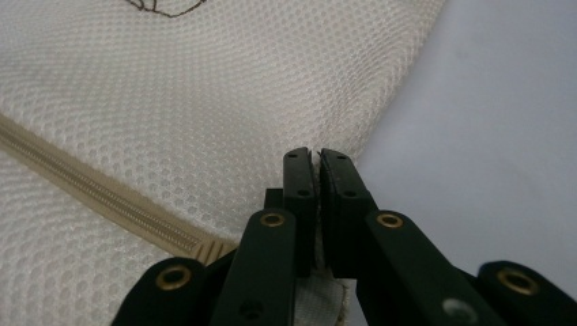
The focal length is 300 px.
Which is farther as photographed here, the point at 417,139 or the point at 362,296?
the point at 417,139

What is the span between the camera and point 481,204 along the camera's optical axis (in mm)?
120

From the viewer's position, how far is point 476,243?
11.2cm

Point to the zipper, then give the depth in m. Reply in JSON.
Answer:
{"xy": [102, 197], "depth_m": 0.101}

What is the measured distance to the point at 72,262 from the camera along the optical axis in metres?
0.089

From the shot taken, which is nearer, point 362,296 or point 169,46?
point 362,296

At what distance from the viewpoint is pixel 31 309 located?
0.273 ft

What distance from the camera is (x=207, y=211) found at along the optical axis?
0.324 ft

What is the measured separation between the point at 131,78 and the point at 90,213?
0.230 ft

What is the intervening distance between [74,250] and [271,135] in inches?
3.13

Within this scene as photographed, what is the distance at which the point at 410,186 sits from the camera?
122 mm

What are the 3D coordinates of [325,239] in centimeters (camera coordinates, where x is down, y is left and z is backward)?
(2.2, -1.1, -8.4)

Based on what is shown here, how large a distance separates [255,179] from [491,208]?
0.096 meters

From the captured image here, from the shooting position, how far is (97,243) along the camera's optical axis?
0.093m

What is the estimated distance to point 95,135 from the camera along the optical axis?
4.37 inches

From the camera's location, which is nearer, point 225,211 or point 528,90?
point 225,211

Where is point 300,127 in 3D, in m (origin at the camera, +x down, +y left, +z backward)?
(-0.016, -0.005, -0.129)
